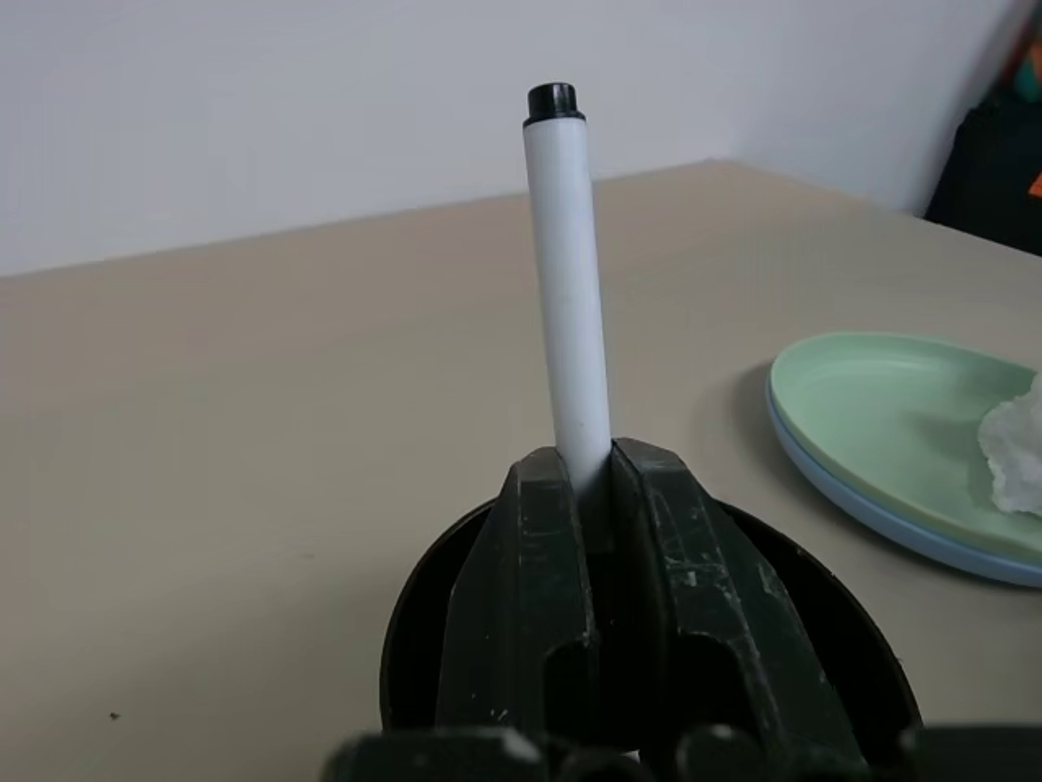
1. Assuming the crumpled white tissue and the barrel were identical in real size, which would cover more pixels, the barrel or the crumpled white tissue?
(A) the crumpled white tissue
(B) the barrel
B
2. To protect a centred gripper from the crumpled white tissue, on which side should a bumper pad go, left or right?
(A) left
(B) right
B
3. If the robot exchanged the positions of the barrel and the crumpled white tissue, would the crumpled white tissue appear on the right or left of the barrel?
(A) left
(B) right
A
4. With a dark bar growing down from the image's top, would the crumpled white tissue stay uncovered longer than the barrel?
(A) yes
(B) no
A
